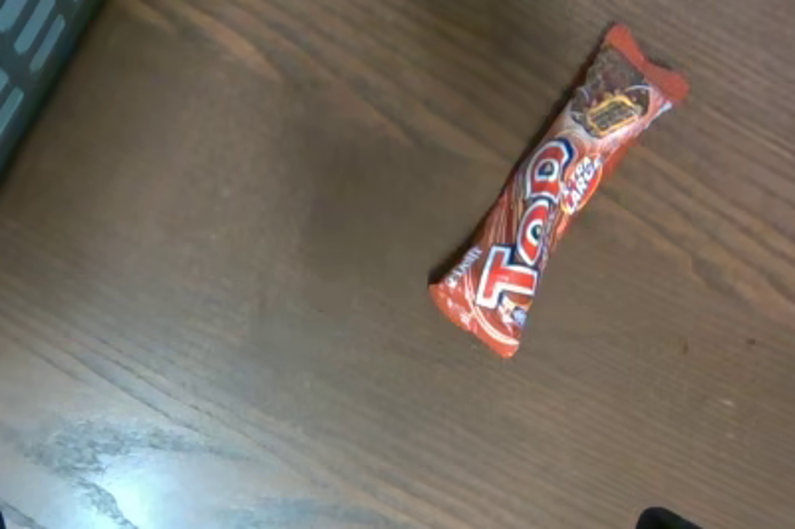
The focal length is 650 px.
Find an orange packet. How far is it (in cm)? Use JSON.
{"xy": [631, 92], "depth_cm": 33.1}
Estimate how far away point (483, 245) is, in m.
0.325
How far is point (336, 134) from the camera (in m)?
0.339
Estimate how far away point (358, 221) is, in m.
0.339
